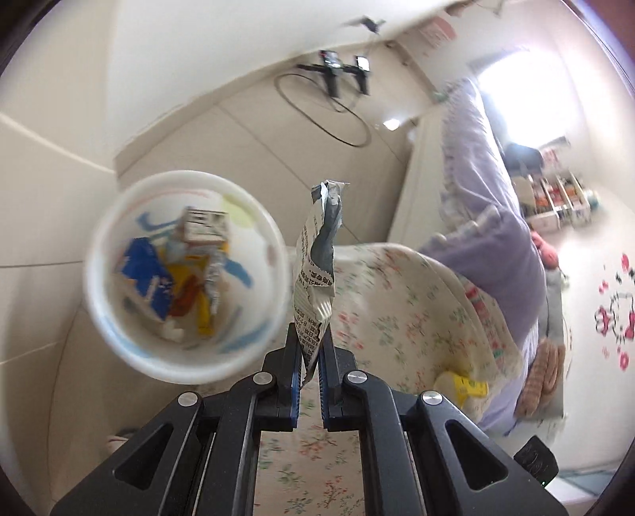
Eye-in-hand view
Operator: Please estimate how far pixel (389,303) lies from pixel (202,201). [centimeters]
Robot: 26.8 cm
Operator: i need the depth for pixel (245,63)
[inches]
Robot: Pixel (245,63) sits about 18.5 in away.
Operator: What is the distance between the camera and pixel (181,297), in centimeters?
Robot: 30.4 cm from the camera.
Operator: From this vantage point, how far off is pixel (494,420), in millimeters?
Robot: 463 mm from the camera.
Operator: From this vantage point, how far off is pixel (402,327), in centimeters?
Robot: Roughly 33.6 cm from the viewpoint.
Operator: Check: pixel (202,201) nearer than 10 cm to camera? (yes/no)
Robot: No
